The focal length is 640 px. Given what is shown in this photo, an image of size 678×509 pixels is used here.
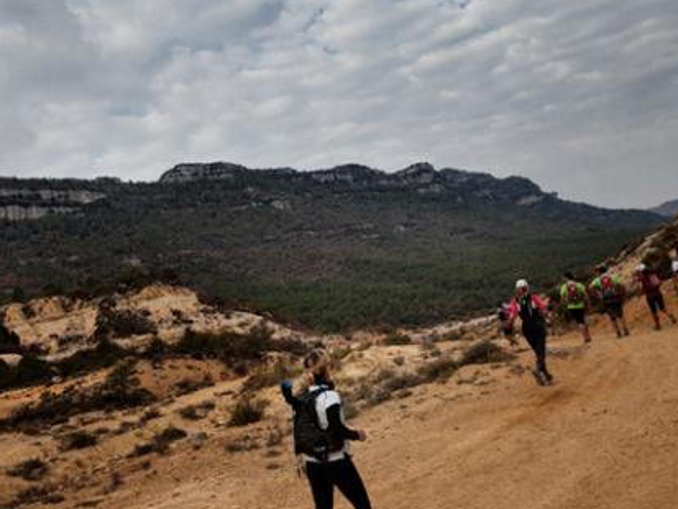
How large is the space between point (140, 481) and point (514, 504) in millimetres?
7293

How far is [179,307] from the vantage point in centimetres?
5297

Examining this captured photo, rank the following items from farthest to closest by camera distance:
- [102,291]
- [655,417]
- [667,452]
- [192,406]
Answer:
[102,291], [192,406], [655,417], [667,452]

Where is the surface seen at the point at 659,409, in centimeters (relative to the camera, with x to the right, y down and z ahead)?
(472, 235, 1060)

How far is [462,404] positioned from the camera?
13.3 metres

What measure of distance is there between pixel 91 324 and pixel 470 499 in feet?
160

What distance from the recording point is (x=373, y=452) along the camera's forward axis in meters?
11.1

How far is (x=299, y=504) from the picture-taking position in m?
8.86

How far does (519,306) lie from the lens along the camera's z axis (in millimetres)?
13712

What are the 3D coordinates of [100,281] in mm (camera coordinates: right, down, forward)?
(-27056, 3100, 68321)

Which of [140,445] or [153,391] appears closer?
[140,445]

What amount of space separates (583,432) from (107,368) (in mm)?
33023

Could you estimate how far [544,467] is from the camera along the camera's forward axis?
8.74m

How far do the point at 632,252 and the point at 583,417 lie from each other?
1195 inches

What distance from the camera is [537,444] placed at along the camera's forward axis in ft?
32.1

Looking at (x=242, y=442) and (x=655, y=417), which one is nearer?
(x=655, y=417)

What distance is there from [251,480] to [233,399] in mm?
9593

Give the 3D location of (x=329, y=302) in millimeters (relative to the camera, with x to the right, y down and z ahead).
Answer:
(-1839, 5676, 75394)

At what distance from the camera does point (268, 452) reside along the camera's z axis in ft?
40.7

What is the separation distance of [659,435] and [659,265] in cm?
2359

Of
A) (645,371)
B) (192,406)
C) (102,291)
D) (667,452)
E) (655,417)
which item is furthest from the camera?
(102,291)

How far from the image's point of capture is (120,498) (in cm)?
1073

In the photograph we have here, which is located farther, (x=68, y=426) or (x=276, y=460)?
(x=68, y=426)
